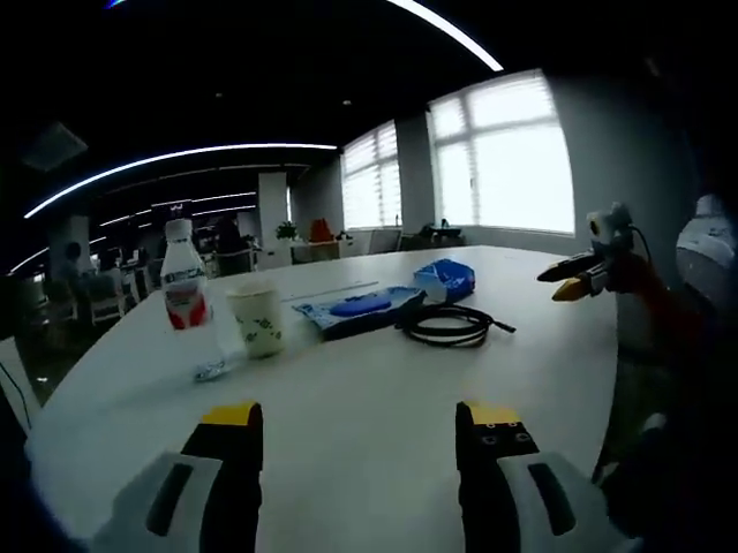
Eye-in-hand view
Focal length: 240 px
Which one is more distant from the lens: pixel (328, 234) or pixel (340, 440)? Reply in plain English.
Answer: Out of pixel (328, 234) and pixel (340, 440), the one further from the camera is pixel (328, 234).
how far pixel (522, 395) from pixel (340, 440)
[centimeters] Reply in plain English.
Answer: Measured in 3D, the distance from pixel (522, 395) to pixel (340, 440) is 16.3 centimetres.
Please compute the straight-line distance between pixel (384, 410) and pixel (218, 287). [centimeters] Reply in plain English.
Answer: The vector from pixel (384, 410) to pixel (218, 287) has a length of 78.4 centimetres.
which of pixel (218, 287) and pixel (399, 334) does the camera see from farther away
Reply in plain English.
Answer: Of the pair pixel (218, 287) and pixel (399, 334), the one farther out is pixel (218, 287).
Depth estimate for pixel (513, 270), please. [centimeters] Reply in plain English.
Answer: Pixel (513, 270) lies at roughly 75.6 centimetres from the camera.
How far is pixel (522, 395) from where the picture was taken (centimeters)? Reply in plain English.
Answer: The camera is separated from pixel (522, 395) by 17.5 centimetres.
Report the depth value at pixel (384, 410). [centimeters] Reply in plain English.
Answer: The distance from the camera to pixel (384, 410) is 18.8 centimetres.
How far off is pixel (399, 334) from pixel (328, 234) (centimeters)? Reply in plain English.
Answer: In the real scene, pixel (328, 234) and pixel (399, 334) are separated by 346.0 centimetres, point to point.
